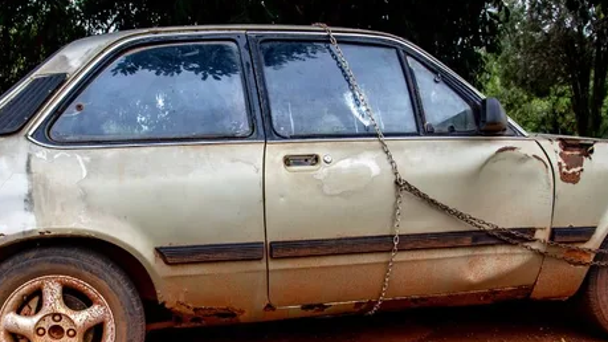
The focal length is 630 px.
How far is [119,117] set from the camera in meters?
2.99

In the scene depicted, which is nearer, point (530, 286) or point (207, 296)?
point (207, 296)

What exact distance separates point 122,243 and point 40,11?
205 inches

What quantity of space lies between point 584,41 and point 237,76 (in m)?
15.3

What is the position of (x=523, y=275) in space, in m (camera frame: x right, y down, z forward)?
(1.18, 0.56, 3.52)

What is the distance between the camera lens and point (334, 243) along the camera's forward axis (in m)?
3.13

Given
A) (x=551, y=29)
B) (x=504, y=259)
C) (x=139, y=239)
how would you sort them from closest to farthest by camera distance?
(x=139, y=239) → (x=504, y=259) → (x=551, y=29)

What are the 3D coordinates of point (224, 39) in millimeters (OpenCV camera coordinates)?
(-415, -678, 3291)

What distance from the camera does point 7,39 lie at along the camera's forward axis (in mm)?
7458

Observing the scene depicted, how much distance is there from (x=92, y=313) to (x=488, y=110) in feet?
7.24

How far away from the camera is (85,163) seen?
2844 millimetres

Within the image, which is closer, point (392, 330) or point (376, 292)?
point (376, 292)

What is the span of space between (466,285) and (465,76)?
4962mm

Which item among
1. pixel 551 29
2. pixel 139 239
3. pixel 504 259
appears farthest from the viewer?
pixel 551 29

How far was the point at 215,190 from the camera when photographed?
2960 mm

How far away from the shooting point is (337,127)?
3269mm

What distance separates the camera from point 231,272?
301 centimetres

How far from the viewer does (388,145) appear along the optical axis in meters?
3.29

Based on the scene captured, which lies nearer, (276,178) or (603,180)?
(276,178)

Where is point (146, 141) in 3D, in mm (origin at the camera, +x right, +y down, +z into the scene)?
(-752, -142, 2976)

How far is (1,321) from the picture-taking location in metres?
2.73

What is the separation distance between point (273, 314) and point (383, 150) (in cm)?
100

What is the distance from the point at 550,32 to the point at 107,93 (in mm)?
15457
